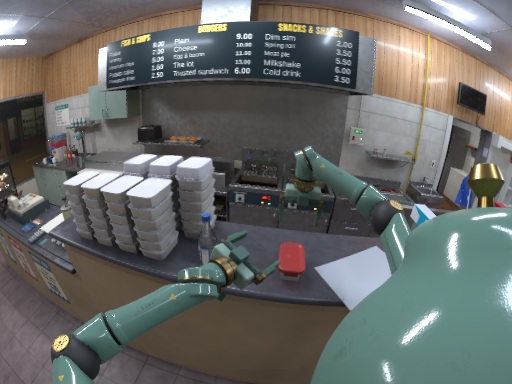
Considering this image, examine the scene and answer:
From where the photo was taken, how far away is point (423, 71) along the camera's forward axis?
6.552 feet

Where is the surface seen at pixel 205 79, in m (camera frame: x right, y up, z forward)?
(-0.429, 0.956, 1.726)

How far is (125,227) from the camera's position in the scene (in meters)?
0.768

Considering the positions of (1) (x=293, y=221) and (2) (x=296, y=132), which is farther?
(2) (x=296, y=132)

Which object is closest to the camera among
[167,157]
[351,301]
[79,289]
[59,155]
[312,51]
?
[351,301]

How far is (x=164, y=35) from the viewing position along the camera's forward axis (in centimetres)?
157.2

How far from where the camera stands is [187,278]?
390mm

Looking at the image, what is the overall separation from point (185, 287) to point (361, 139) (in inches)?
103.45

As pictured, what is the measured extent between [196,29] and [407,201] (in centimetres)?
279.8

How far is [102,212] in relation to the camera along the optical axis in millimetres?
783

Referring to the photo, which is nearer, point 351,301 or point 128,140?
point 351,301

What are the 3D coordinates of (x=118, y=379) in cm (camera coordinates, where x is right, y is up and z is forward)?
(-106.1, -144.7, 108.1)

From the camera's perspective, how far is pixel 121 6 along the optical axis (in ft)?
5.579

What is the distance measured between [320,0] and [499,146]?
10.752ft

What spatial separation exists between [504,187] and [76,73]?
764.5cm

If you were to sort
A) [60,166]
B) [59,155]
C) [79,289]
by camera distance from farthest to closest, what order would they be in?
[59,155] > [60,166] > [79,289]

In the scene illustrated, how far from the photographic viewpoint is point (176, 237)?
91.8 cm

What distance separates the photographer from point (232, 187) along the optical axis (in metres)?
2.326

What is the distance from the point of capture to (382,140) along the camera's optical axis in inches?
97.13

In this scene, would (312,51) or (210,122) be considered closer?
(312,51)

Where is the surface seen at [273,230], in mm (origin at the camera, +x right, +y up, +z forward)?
(85, -186, 1082)

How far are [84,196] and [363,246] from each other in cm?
127.6

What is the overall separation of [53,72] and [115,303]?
4.547 m
